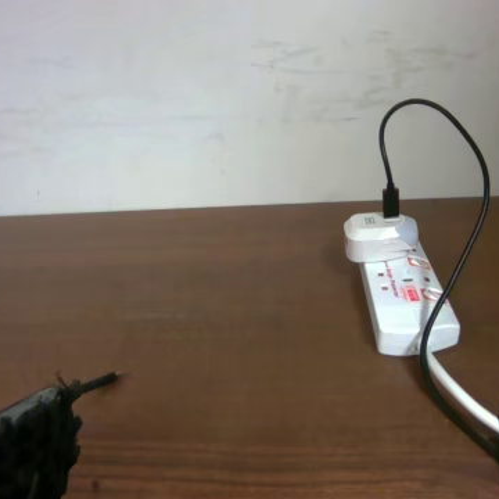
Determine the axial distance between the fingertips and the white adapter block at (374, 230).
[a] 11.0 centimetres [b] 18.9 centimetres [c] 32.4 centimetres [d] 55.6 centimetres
c
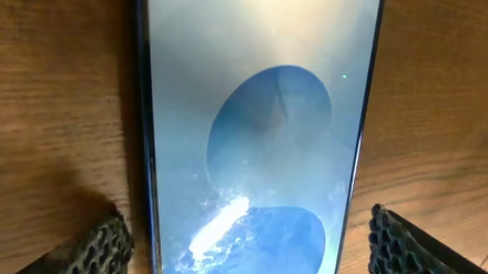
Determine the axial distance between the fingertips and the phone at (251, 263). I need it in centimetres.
1.2 centimetres
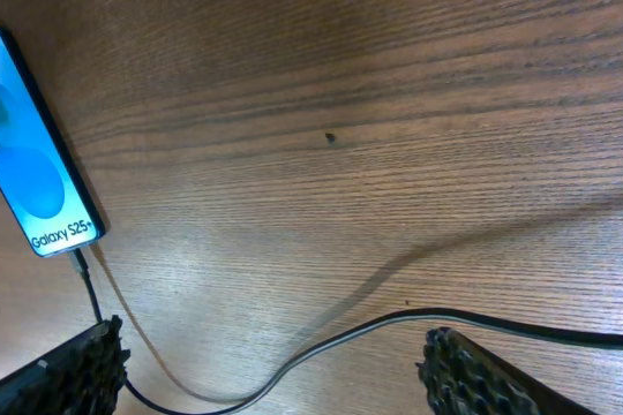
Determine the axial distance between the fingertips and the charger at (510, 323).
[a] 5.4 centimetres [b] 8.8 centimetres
a
